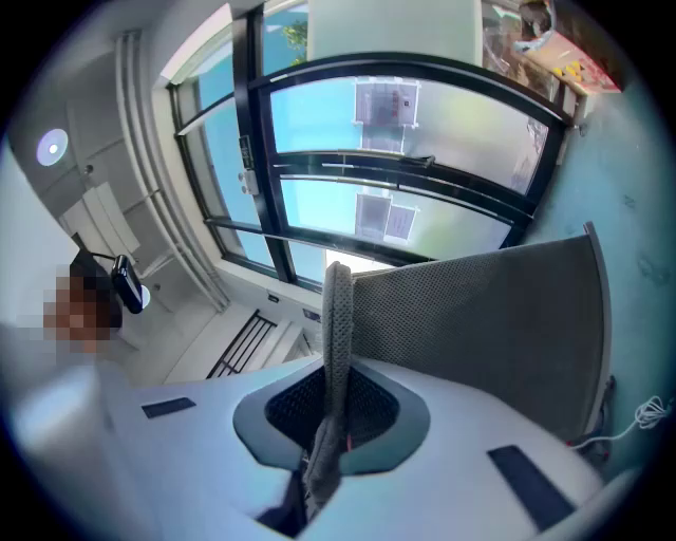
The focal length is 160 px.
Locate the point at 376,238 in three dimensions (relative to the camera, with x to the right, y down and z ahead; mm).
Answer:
(387, -347, 1516)

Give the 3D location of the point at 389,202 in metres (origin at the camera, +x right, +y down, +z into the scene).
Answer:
(0.429, -0.586, 1.213)

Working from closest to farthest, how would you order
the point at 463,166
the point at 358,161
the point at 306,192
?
the point at 463,166, the point at 358,161, the point at 306,192

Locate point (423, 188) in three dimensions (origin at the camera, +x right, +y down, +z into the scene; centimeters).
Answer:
(63.5, -62.9, 101.6)

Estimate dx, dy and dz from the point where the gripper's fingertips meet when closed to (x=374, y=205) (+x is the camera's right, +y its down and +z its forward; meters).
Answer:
(0.328, -0.638, 1.183)

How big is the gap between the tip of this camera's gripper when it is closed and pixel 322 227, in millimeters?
1696

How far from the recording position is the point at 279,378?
0.213 feet

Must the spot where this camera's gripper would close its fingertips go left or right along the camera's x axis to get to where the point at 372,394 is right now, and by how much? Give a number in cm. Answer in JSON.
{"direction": "right", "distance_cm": 2.5}

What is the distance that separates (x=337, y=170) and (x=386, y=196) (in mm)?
457

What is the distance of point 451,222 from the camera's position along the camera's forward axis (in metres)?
1.103

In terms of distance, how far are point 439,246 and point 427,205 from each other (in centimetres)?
41.9

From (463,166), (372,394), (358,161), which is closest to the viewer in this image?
(372,394)

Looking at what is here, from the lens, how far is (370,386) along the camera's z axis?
0.072 meters

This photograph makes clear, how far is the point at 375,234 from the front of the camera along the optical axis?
1485mm

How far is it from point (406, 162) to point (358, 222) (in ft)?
2.214

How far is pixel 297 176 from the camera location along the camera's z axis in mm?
1372

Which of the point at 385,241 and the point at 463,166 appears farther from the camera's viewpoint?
the point at 385,241

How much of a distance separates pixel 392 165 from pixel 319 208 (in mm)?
804

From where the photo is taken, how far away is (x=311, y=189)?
4.666 ft

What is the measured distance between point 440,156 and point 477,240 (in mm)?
761

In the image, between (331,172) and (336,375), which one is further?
(331,172)

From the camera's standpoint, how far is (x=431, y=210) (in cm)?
111.1

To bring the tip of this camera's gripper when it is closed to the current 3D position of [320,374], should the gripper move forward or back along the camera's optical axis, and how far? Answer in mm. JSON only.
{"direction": "back", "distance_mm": 22}

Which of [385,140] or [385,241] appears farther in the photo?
[385,241]

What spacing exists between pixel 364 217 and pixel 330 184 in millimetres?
431

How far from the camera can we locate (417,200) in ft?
3.615

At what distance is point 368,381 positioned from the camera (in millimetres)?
73
